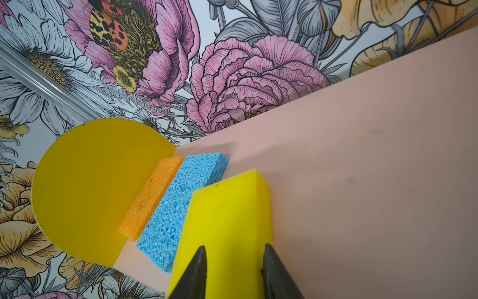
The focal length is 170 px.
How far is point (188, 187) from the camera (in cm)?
19.1
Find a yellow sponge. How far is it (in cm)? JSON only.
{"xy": [227, 215], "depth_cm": 12.1}
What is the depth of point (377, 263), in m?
0.08
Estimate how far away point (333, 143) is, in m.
0.13
